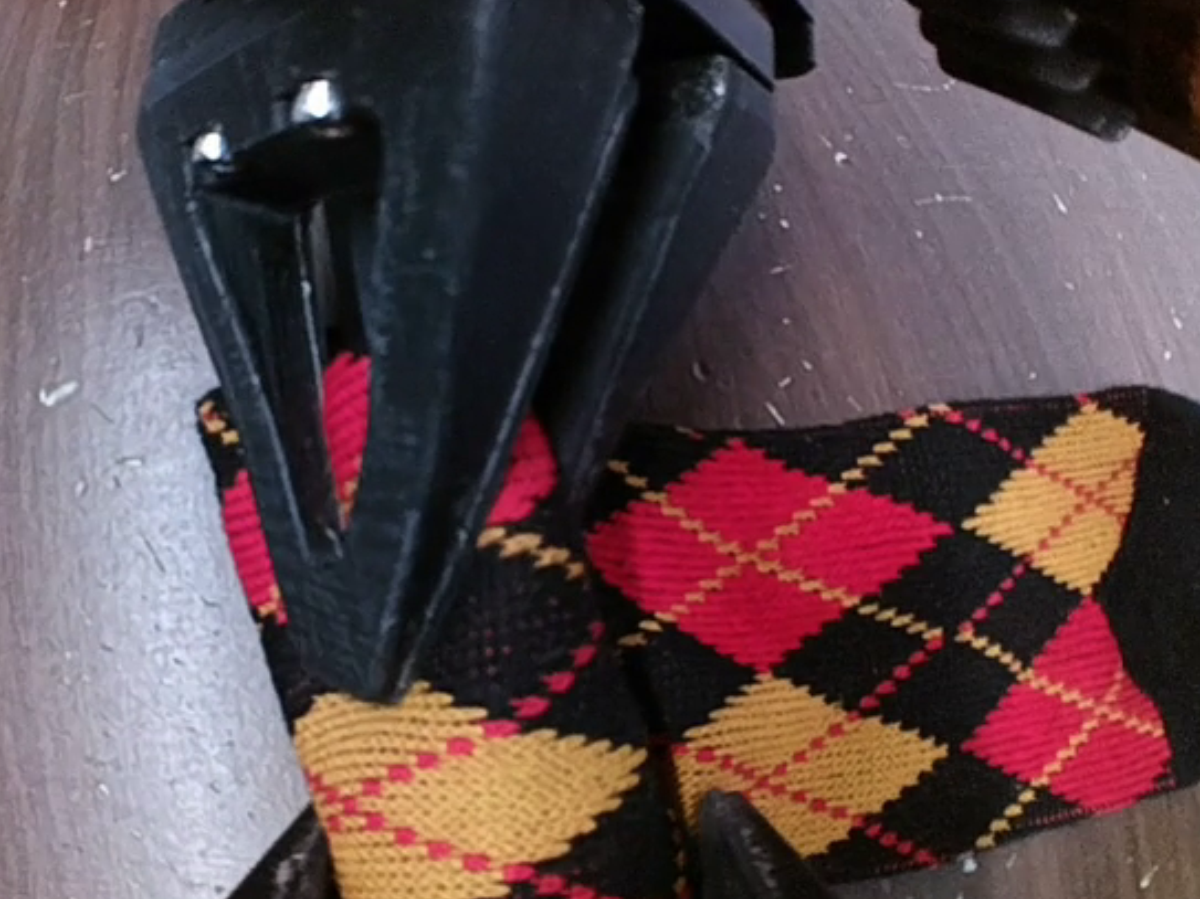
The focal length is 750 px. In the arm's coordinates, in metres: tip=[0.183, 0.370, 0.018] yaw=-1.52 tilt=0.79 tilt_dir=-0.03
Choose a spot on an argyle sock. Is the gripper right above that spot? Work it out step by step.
Argyle sock: pixel (918, 630)
Going straight down, the gripper lands at: (525, 836)
Error right in the image ≈ 0.061 m
Error up in the image ≈ 0.025 m
Image right, in the arm's axes = (cos(yaw), sin(yaw)) = (cos(-1.52), sin(-1.52)) = (0.051, -0.999)
Image up, in the arm's axes = (-sin(yaw), cos(yaw)) = (0.999, 0.051)
Move = error right · image right + error up · image up = 0.061 · (0.051, -0.999) + 0.025 · (0.999, 0.051) = (0.028, -0.060) m
Target = tip + move = (0.183, 0.370) + (0.028, -0.060) = (0.211, 0.310) m
Distance to move = √(0.028² + (-0.060)²) = 0.066 m
Lined up (within 0.02 m)? 0.066 ≥ 0.02, so no
